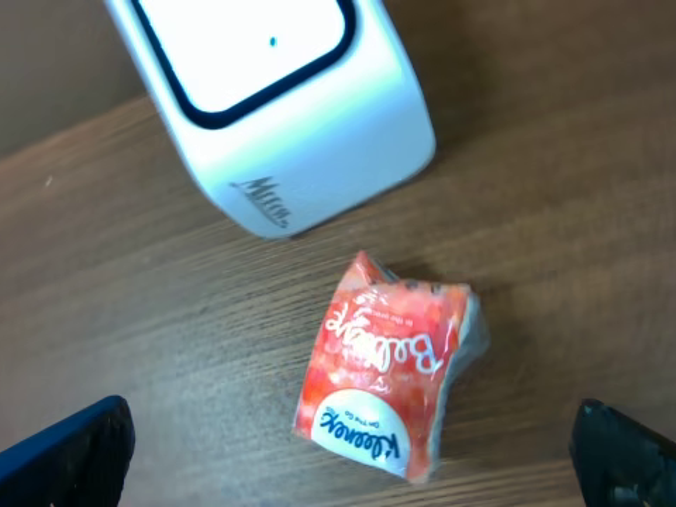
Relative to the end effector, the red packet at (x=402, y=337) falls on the right.
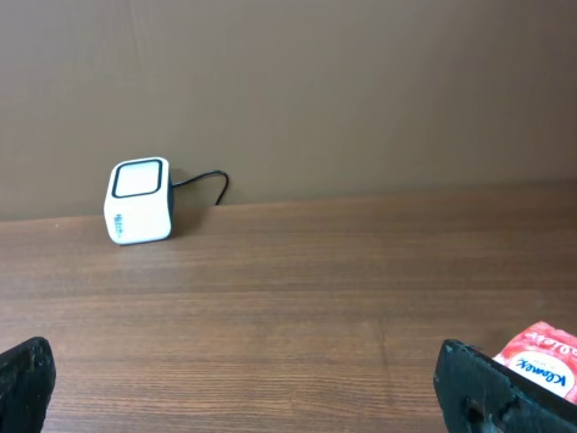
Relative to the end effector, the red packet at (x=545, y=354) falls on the right.
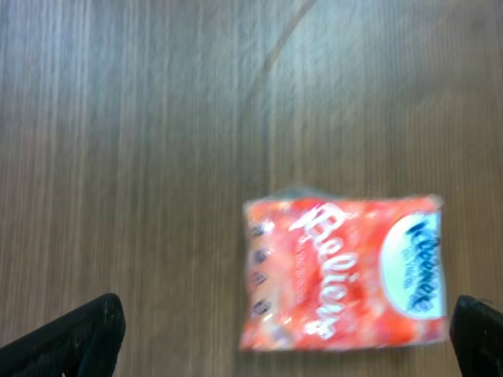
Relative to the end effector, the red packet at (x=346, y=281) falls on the right.
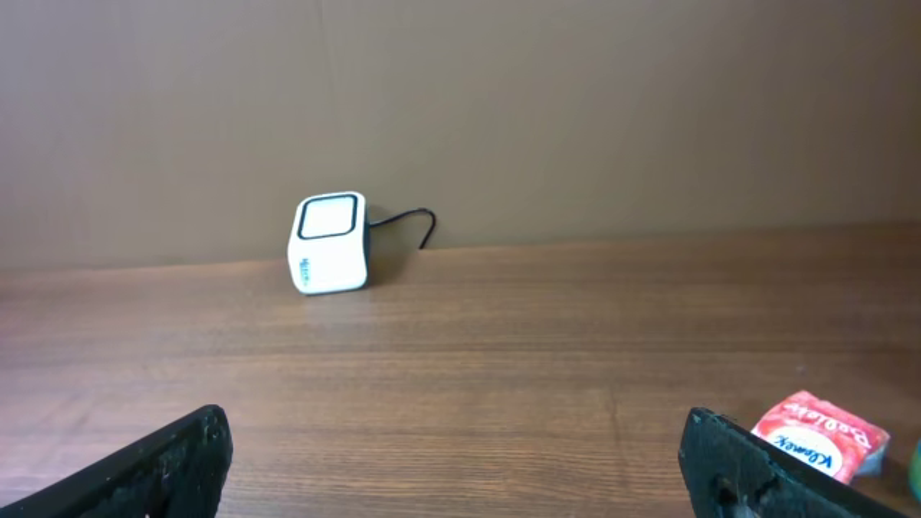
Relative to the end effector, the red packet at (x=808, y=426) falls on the right.
